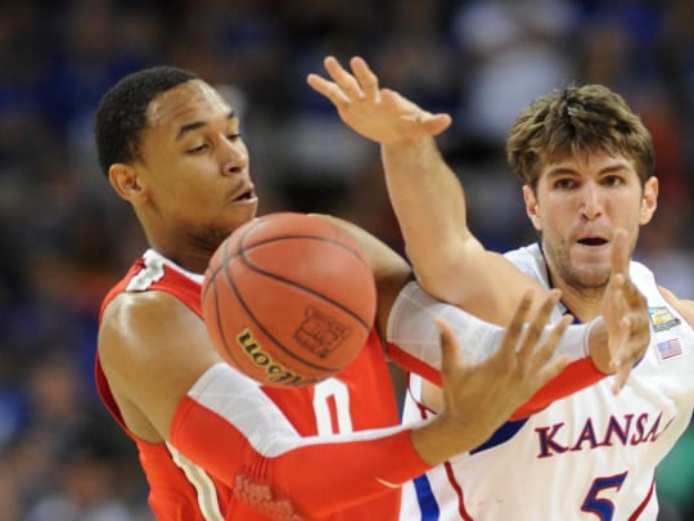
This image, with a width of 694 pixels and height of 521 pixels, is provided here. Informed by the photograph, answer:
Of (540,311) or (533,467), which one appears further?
(533,467)

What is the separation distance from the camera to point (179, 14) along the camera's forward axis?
2635cm

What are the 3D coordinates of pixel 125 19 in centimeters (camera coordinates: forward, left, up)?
(2587, 194, 211)

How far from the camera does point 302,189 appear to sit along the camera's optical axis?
77.6 ft

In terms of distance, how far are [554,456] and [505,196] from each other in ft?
41.7

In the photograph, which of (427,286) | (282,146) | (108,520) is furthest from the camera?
(282,146)

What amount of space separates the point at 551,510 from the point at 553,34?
1451 cm

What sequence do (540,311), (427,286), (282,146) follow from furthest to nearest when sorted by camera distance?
(282,146), (427,286), (540,311)

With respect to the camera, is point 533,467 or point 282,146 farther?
point 282,146

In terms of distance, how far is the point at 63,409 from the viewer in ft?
70.6

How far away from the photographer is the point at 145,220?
10056mm

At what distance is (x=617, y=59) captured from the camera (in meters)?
23.0

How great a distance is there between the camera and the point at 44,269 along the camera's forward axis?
23452 millimetres

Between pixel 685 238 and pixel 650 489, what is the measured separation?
1095 cm

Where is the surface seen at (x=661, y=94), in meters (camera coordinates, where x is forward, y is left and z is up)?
(23.11, -2.46, 1.30)

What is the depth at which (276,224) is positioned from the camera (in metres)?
8.38

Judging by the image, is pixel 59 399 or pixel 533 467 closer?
pixel 533 467

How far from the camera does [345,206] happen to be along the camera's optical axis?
2299cm

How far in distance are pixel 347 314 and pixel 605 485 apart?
7.39ft

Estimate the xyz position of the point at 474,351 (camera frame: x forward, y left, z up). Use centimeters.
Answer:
(893, -39, -28)

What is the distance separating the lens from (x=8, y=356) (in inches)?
906

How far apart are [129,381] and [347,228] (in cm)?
82

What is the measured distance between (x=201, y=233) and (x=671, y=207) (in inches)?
476
